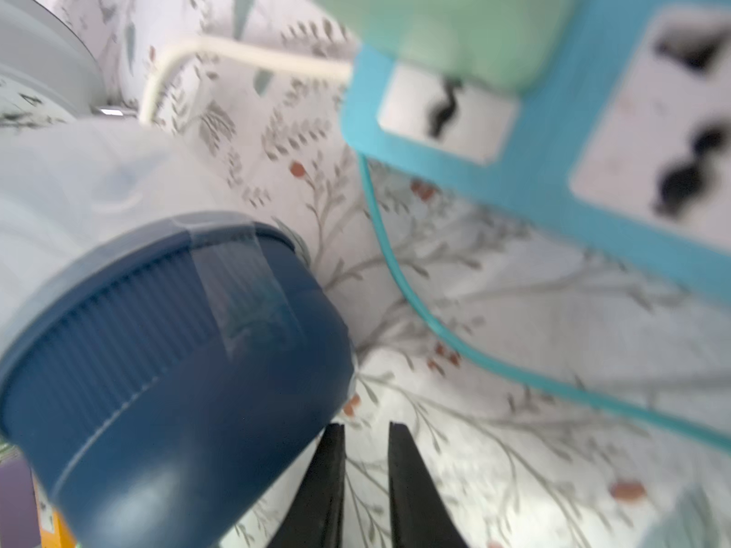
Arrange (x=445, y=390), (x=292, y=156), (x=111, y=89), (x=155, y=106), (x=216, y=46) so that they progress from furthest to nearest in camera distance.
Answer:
(x=111, y=89) > (x=155, y=106) > (x=216, y=46) > (x=292, y=156) > (x=445, y=390)

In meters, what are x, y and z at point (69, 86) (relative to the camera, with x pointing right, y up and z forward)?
(-0.176, 0.104, 0.180)

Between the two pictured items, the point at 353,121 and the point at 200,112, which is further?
the point at 200,112

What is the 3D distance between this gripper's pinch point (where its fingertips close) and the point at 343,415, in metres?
0.04

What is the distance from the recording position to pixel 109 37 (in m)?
0.23

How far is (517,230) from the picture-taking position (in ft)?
0.32

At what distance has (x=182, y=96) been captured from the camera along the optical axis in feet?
0.60

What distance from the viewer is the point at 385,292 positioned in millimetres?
121

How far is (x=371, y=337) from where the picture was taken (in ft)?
0.41

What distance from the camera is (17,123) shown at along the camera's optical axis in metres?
0.18

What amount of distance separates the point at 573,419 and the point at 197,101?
22.5 centimetres

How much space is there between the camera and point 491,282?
10.2cm

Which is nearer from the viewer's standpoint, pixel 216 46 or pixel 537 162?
pixel 537 162

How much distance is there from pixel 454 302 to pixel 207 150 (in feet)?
0.51

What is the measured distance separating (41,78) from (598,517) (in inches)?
12.08

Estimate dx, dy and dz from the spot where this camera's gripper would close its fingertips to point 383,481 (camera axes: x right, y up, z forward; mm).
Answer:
(7, -30, 31)

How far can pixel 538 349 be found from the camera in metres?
0.10

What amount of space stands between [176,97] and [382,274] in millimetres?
171

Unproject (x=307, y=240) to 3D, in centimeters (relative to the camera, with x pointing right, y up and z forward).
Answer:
(-2.6, 1.4, 13.9)

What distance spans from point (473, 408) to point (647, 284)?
0.06 meters

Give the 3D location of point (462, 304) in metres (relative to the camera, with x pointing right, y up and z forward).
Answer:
(0.034, -0.010, 0.107)

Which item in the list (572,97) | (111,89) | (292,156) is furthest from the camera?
(111,89)

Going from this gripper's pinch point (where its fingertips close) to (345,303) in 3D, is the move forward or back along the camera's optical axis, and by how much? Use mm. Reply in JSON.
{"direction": "forward", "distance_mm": 35}

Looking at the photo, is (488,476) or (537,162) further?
(488,476)

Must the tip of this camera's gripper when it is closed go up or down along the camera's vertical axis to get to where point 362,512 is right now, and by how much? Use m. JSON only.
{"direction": "down", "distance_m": 0.046}

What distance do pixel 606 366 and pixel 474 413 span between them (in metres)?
0.04

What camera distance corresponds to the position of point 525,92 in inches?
2.63
